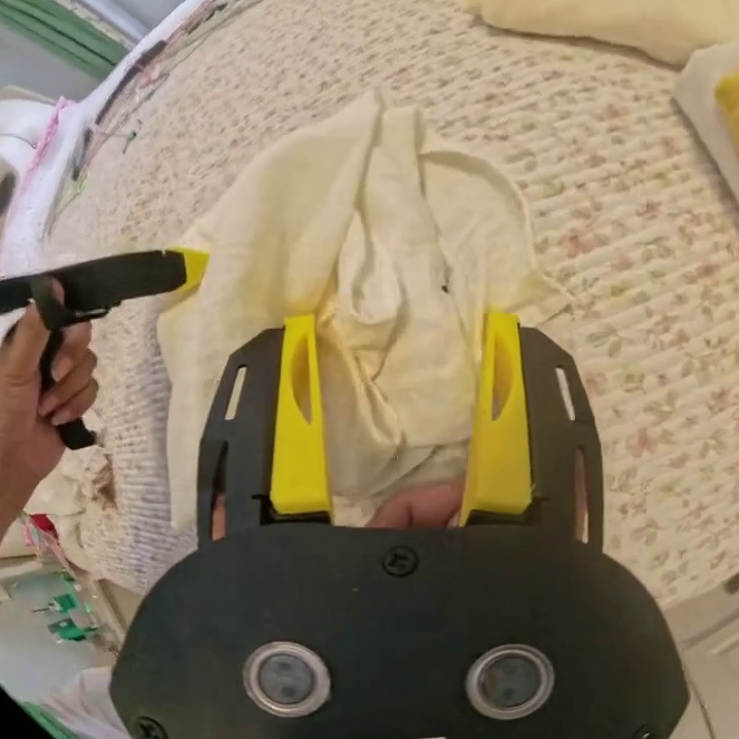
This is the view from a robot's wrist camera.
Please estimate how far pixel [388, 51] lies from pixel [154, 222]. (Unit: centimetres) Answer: Approximately 33.8 cm.
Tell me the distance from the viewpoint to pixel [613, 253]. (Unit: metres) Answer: It's roughly 0.127 m from the lens.
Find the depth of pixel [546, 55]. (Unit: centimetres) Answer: About 12.5 cm from the camera.
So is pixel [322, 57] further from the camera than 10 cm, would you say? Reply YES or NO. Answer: YES
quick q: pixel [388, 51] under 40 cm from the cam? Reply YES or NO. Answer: YES
